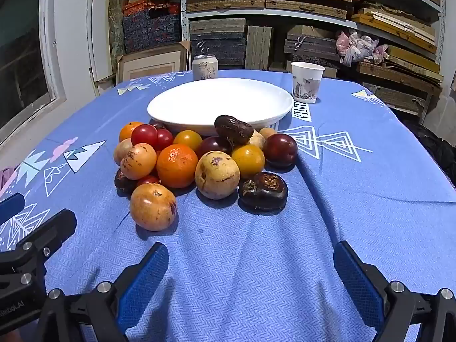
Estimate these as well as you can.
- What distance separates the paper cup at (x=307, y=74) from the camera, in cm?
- About 36.5 cm.
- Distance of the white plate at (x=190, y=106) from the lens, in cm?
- About 36.7 cm.
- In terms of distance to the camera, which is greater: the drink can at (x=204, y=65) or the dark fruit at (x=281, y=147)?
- The drink can.
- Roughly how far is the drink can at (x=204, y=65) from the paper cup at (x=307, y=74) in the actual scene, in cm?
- About 23.6 cm.
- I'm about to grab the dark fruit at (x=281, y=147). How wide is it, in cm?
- About 3.9 cm.
